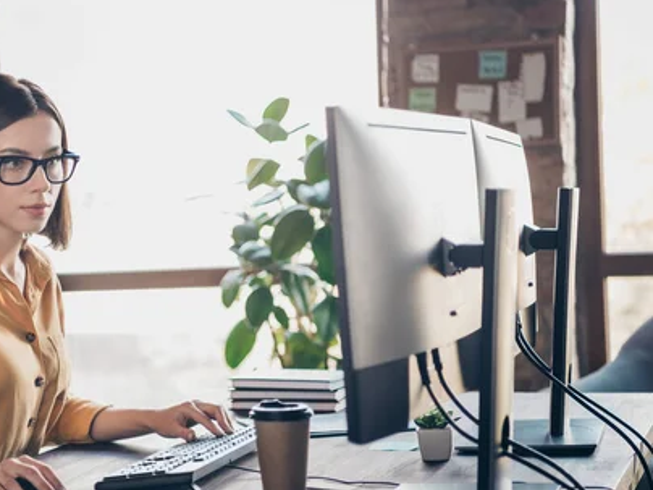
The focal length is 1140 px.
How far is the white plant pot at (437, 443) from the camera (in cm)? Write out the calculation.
Endpoints: (434, 428), (434, 463)
Actual size ~ 5.1 cm
Apparent size = 463 - 428 = 35 px
Depth = focal length * actual size / apparent size = 1140 * 5.1 / 35 = 166.1 cm
